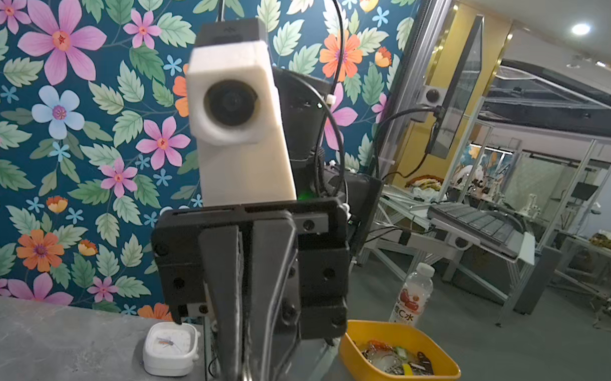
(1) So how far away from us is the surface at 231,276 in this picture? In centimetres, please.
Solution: 13.7 centimetres.
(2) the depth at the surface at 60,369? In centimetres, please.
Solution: 46.3 centimetres.
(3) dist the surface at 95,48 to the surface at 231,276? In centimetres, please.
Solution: 60.7 centimetres.
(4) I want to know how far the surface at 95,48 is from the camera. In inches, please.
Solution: 21.9 inches.
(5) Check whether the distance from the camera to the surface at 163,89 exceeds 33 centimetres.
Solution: Yes.
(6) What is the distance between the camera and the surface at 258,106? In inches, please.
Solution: 5.5 inches.
